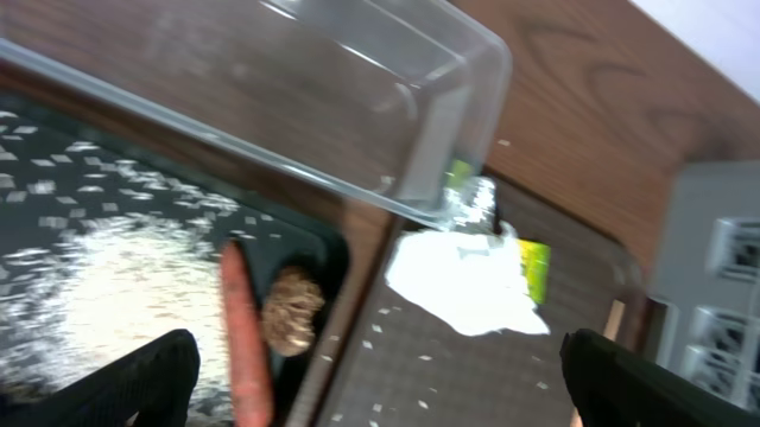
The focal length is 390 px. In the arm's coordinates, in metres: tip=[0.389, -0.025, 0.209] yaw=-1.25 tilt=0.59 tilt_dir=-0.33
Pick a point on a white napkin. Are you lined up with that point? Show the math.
White napkin: at (455, 272)
Spot straight below the gripper: (275, 259)
Offset right in the image ≈ 0.138 m
Offset up in the image ≈ -0.012 m
Image right, in the arm's axes = (cos(yaw), sin(yaw)) = (cos(-1.25), sin(-1.25)) = (0.315, -0.949)
Image up, in the arm's axes = (-sin(yaw), cos(yaw)) = (0.949, 0.315)
Move = offset right × image right + offset up × image up = 0.138 × (0.315, -0.949) + (-0.012) × (0.949, 0.315) = (0.032, -0.135) m
New position = tip + move = (0.389, -0.025) + (0.032, -0.135) = (0.421, -0.160) m
Distance to move = √(0.032² + (-0.135)²) = 0.139 m
Lined up (within 0.02 m)? 0.139 ≥ 0.02, so no
